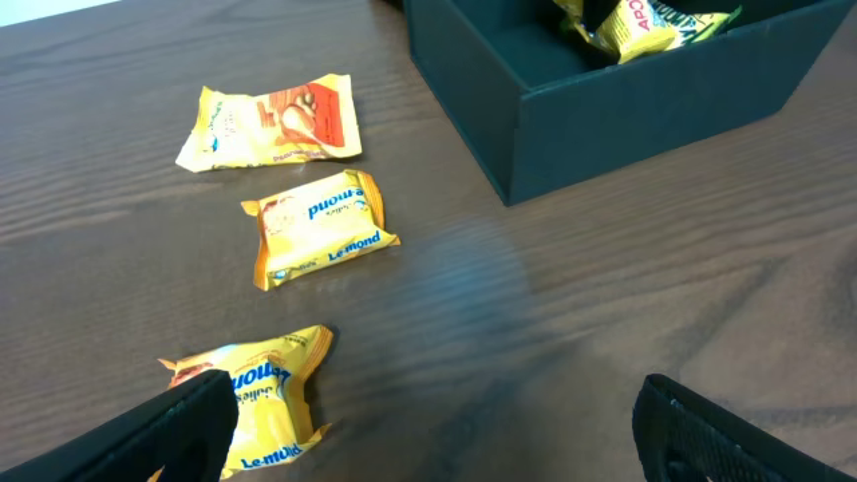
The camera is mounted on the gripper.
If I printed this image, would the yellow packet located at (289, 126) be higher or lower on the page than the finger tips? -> Higher.
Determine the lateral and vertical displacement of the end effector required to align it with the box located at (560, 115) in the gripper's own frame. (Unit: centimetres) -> Right by 6.4 cm, then up by 3.4 cm.
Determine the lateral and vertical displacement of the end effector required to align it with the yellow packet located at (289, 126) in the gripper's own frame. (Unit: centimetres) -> Left by 9.1 cm, then up by 1.6 cm.
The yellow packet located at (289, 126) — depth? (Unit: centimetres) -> ~28.0 cm.
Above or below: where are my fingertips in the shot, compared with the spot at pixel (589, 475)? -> Above.
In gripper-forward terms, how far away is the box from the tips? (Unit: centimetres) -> ~15.0 cm.
